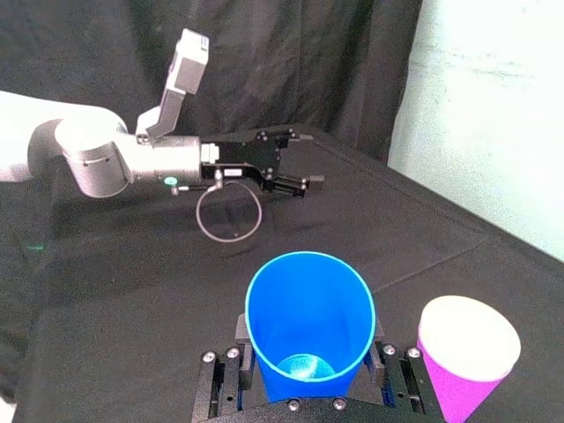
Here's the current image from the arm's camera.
Prompt: Along the viewing direction, how far away is the point at (26,198)? (Unit: mm)
Response: 772 millimetres

Prompt: The purple cup seen at (458,383) — depth? (Unit: mm)
Response: 229 millimetres

Prompt: the depth at the blue cup seen at (309,322)? (Unit: mm)
Response: 194 millimetres

Prompt: I'm trying to tell which is farther from the camera, the point at (143,351) or the point at (267,146).
Response: the point at (267,146)

Prompt: What's the depth of the point at (360,155) in this frame? (Unit: mm)
Response: 747 millimetres

Prompt: If I'm looking through this camera, how far away is the point at (400,200)? (Unit: mm)
Response: 586 millimetres

Prompt: does the camera sit more than 2000 millimetres from the point at (140,73)
(Y/N)
Response: N

Prompt: Camera-to-point at (163,100) range? (Unit: mm)
Response: 346 millimetres

